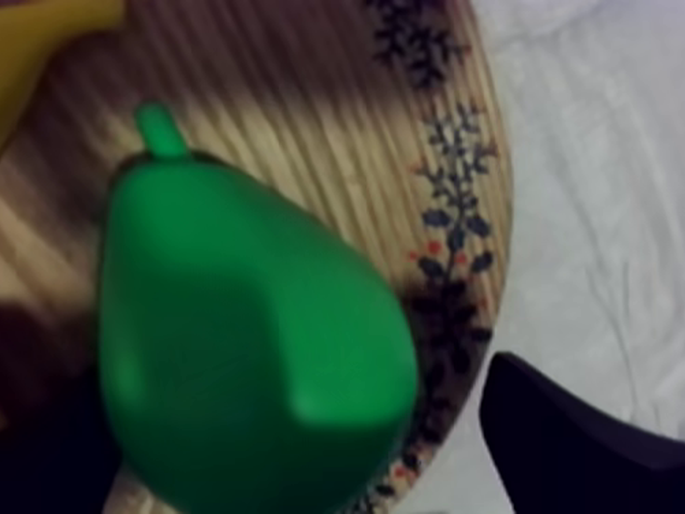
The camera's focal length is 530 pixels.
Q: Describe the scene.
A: A smooth green toy-like pear with a short stem lies on a round wood-grain surface decorated with dark leaves and red berries along its edge. Part of a yellow object shows at the top left, and a wrinkled whitish surface is on the right. Dark gripper fingers reach in from the lower corners.
Q: How far is the wooden board at (293, 125) from the pear at (238, 357) (mm)? Use a full sentence.
A: The direct distance between the wooden board at (293, 125) and the pear at (238, 357) works out to 67 millimeters.
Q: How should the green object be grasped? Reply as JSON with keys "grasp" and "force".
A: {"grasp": "around the sides of the rounded body, not by the thin stem", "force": "gentle but firm, as the surface looks smooth"}
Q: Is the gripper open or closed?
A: It looks open.
Q: Does the gap between the lens and the wooden board at (293, 125) exceed 72 millimeters? (yes/no)
A: yes
Q: distance camera the pear at (238, 357)
(Unit: mm) Tell me briefly.
A: The pear at (238, 357) is at a depth of 89 millimeters.
Q: What's the as-the-crow-flies distance from the point at (304, 213) to the point at (626, 338) (mm)? Use a full sentence.
A: The direct distance between the point at (304, 213) and the point at (626, 338) works out to 168 millimeters.
